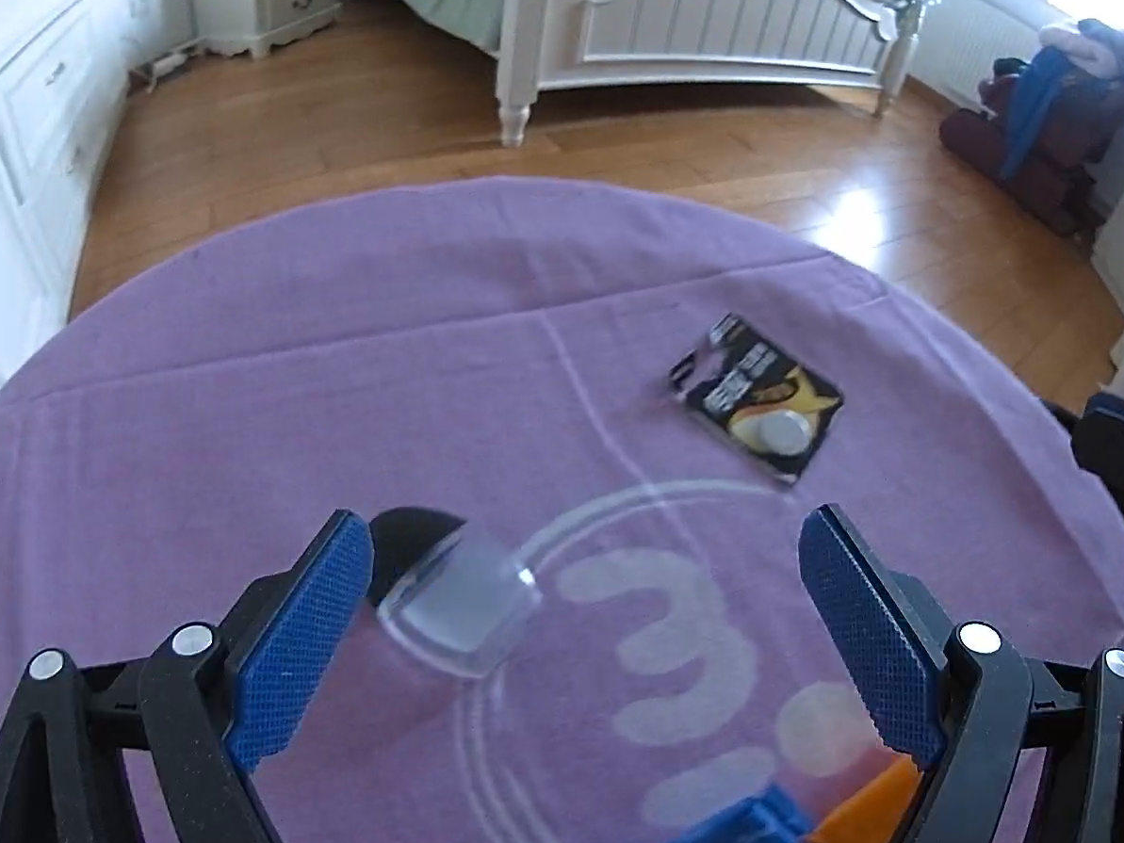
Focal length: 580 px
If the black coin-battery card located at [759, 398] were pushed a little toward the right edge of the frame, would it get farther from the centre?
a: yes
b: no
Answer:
a: yes
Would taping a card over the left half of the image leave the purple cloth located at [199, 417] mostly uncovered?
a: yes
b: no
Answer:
b: no
